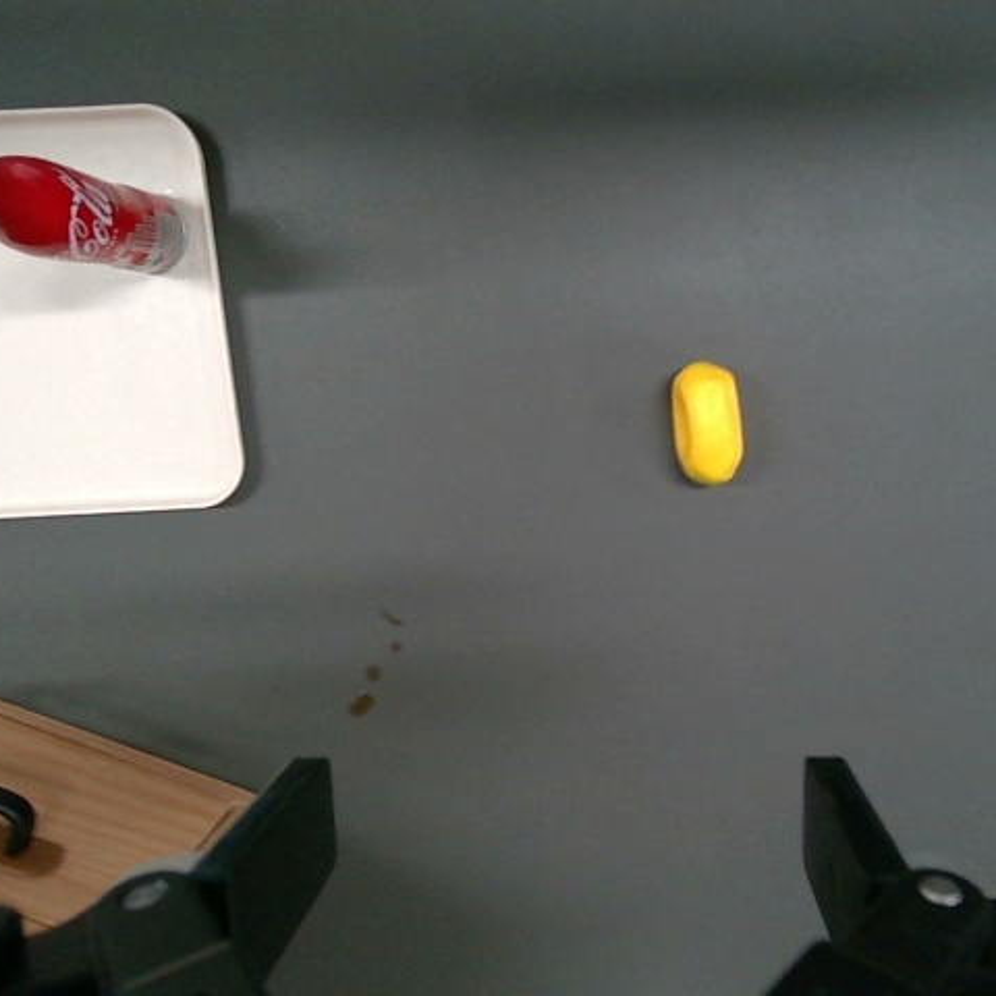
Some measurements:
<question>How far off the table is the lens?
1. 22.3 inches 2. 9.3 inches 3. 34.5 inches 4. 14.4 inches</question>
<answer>1. 22.3 inches</answer>
